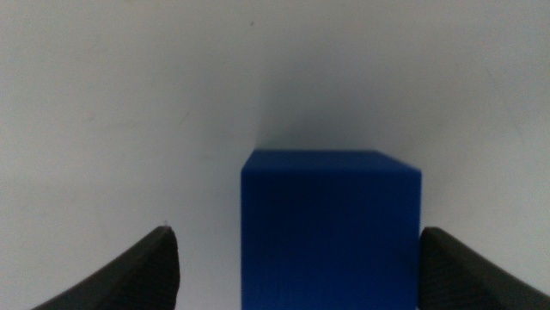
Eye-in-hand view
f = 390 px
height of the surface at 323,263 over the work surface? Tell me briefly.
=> It's 0.052m up.
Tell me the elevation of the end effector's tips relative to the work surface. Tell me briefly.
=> The drop is 0.042m.
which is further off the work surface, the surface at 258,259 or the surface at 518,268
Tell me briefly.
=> The surface at 258,259 is higher.
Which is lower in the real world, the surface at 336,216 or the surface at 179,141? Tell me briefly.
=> It's the surface at 179,141.
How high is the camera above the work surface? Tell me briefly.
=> It's 0.158m up.
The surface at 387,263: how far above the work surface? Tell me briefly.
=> It's 0.052m up.
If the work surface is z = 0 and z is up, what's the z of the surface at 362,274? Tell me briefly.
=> It's 0.052m up.
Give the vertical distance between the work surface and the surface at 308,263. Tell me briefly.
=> Its height is 0.051m.
